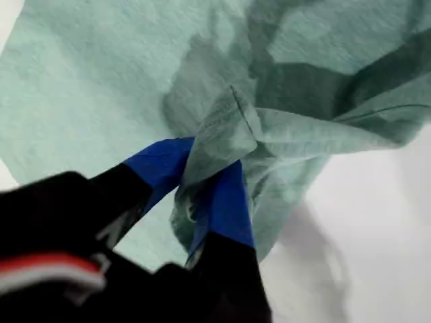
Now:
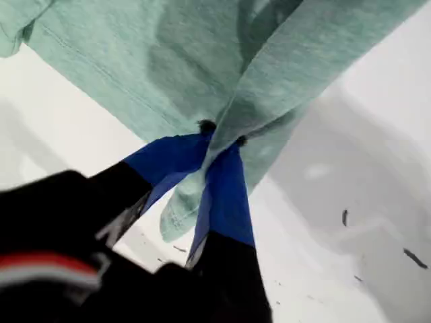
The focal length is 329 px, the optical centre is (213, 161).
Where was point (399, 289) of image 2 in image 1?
out of view
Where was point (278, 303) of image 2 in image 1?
out of view
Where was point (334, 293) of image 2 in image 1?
out of view
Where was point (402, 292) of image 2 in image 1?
out of view
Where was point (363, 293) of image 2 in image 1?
out of view
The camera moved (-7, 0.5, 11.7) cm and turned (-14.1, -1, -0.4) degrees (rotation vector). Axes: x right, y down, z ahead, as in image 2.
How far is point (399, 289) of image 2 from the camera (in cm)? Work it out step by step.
Same point in image 1: out of view, so can't triangulate
Estimated depth ~ 19.7 cm
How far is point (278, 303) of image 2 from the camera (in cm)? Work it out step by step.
Same point in image 1: out of view, so can't triangulate
Estimated depth ~ 25.4 cm
